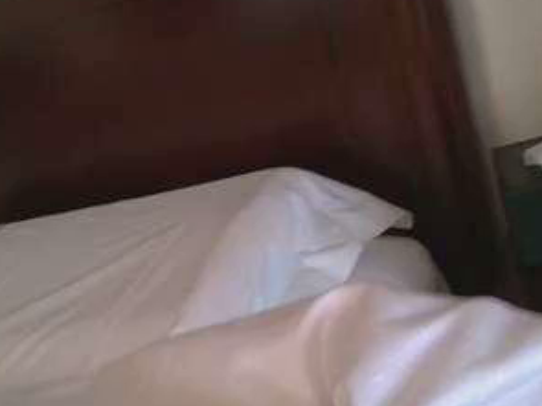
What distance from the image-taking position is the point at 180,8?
2.736 feet

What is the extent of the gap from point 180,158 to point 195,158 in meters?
0.02

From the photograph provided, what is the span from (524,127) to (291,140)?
0.997ft

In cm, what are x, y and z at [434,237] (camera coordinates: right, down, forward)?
(19.6, 4.2, 84.9)

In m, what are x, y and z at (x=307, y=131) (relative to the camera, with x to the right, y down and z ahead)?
(0.045, -0.082, 0.854)

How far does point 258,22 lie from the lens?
812 millimetres

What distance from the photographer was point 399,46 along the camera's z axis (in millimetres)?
766

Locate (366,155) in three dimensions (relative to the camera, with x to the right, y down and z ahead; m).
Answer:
(0.112, -0.054, 0.839)

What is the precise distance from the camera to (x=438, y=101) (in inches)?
30.97

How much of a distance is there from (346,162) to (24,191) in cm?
47.6

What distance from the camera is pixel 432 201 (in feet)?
2.72

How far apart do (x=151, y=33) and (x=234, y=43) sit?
0.10m

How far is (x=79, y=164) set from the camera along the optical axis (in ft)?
3.24

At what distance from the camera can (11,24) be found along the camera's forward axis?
3.020 feet

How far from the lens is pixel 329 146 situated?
852mm

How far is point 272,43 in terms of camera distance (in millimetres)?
819
